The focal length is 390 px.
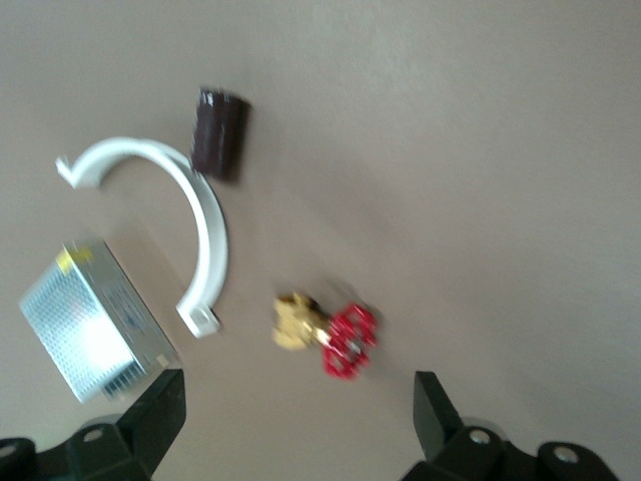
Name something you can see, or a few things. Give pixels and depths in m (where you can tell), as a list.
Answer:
- dark cylindrical capacitor (219, 133): 0.276 m
- brass valve (322, 329)

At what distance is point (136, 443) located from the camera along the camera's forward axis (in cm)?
11.3

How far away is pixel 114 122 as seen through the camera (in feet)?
1.104

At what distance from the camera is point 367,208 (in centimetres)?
26.9

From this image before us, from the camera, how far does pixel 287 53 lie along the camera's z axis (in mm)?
270

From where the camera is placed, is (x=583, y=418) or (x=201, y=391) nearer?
(x=583, y=418)

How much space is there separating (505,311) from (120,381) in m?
0.334

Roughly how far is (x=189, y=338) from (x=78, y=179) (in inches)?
6.64

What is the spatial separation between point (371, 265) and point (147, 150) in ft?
0.634

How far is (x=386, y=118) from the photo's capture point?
25.4 centimetres

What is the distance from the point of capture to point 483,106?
9.13 inches

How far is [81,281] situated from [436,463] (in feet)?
1.121

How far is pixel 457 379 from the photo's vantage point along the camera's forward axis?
0.267 metres

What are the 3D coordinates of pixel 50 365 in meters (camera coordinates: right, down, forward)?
(-0.305, 0.135, 0.430)

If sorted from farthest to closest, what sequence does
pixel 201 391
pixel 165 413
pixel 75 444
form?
1. pixel 201 391
2. pixel 165 413
3. pixel 75 444

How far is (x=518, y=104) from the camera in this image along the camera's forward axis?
0.738 feet

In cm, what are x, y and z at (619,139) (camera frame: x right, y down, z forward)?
(16.2, -5.7, 21.1)

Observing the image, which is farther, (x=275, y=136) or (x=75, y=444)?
(x=275, y=136)
